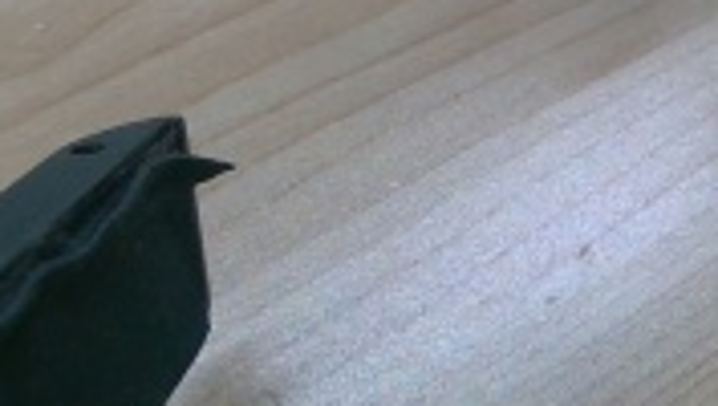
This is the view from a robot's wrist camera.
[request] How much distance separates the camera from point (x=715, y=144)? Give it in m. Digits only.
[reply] 0.141
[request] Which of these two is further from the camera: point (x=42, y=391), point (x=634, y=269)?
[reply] point (x=634, y=269)
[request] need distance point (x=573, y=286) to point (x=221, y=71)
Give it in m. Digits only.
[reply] 0.066
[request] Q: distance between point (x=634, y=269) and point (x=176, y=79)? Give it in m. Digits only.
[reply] 0.078
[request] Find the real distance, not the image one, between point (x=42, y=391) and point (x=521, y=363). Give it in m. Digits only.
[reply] 0.069
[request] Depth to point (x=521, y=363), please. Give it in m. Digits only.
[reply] 0.123
